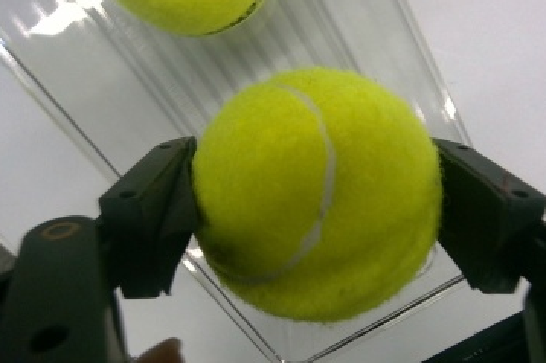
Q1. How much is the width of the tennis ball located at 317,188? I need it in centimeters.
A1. 6.5 cm

